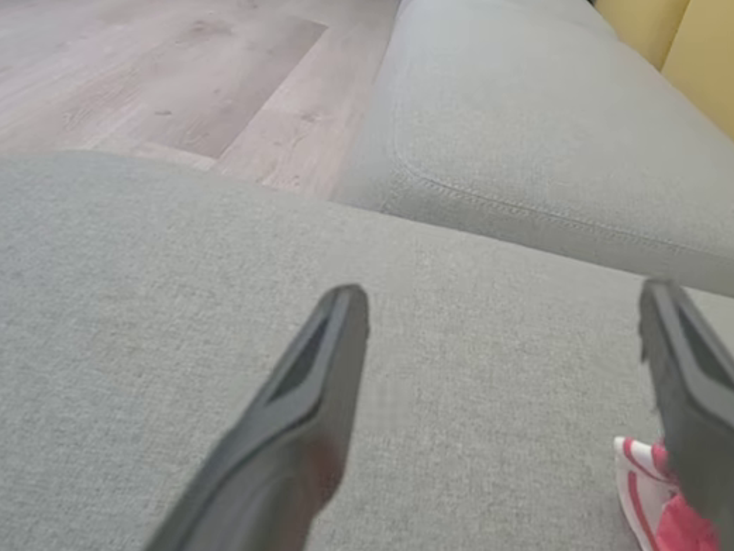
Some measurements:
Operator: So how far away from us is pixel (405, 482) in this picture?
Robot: 0.265 m.
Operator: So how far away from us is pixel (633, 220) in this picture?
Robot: 0.636 m.
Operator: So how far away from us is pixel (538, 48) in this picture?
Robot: 1.076 m.
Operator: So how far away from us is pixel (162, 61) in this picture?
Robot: 1.699 m.
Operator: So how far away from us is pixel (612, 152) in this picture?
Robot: 0.716 m.
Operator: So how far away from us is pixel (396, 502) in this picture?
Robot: 0.257 m.
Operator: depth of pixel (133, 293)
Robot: 0.339 m.
